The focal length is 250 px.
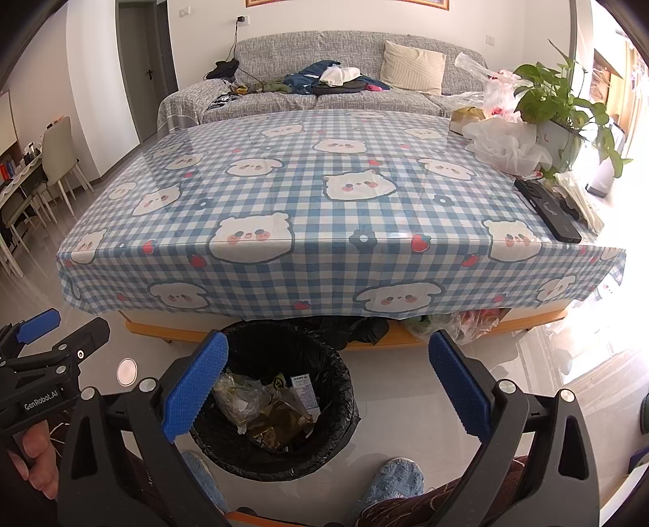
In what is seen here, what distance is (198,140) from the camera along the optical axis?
547mm

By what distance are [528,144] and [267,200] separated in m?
0.545

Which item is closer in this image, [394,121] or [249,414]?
[249,414]

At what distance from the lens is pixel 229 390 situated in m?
0.395

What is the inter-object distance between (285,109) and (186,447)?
1413mm

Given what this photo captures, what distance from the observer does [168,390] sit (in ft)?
0.207

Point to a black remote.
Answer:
(548,211)

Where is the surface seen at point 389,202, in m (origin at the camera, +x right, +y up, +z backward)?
(0.076, 0.081, -0.314)

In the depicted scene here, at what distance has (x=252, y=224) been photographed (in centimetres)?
28.8

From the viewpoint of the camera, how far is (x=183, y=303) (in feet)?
1.168

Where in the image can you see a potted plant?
(556, 97)

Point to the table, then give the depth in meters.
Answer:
(308,195), 0.327 meters

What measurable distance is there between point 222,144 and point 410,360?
73.5cm

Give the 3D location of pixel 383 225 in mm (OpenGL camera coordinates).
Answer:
(61, 45, -282)

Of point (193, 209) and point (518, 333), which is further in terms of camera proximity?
point (518, 333)

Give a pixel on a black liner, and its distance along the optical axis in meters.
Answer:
[341,377], 0.356 meters

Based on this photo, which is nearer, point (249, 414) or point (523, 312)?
point (249, 414)

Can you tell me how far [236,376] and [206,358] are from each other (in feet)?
1.324

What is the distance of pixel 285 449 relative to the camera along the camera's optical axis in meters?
0.416

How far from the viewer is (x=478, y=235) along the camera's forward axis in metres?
0.270

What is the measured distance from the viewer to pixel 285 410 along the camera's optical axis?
417 millimetres
